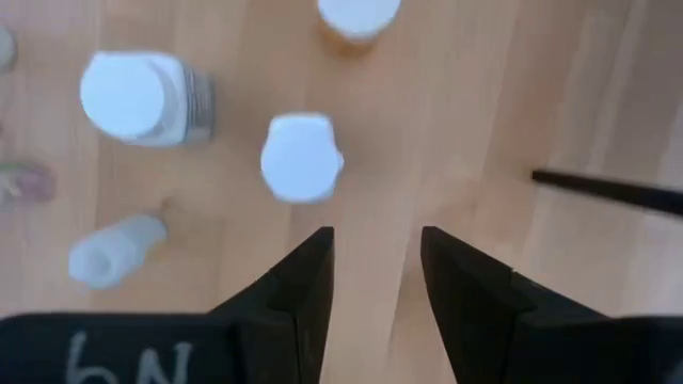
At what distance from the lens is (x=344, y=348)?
28.0cm

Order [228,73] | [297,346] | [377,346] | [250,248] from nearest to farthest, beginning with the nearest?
[297,346], [228,73], [250,248], [377,346]

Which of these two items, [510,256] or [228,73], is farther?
[510,256]

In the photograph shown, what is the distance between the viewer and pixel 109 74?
0.158 meters

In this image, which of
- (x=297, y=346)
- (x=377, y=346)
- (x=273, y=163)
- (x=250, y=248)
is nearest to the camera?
(x=297, y=346)

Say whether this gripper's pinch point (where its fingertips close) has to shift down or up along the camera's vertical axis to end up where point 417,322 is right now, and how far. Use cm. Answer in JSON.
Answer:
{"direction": "down", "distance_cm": 8.8}

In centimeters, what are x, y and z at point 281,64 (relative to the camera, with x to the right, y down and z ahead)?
(-4.2, -9.0, 24.3)

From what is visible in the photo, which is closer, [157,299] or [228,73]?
[228,73]

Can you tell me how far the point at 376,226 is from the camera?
0.873ft

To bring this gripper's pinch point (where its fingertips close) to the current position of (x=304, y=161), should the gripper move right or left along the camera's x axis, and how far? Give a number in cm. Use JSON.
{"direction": "left", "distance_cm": 2.8}

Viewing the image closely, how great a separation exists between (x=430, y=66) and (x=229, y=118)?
0.489 ft

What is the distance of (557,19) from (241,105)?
0.238 m

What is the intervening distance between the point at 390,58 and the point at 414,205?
0.110m

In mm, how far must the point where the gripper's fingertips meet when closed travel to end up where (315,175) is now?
72

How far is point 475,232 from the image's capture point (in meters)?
0.272

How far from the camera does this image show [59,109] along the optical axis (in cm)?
23.7

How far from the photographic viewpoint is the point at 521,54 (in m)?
0.253

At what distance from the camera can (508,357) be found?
0.061m

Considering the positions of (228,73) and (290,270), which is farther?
(228,73)

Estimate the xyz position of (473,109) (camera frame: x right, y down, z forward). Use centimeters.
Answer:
(9.9, -6.2, 25.7)

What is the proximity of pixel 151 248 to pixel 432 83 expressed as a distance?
22.9cm

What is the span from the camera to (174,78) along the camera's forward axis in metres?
0.180

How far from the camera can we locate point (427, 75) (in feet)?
0.824

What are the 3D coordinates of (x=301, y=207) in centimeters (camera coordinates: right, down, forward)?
(-2.9, 1.1, 26.0)

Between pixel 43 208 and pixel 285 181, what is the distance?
20.2cm

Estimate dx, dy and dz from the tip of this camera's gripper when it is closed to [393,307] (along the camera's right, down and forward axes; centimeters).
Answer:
(3.2, 7.4, 16.8)

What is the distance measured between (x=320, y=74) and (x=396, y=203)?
0.360ft
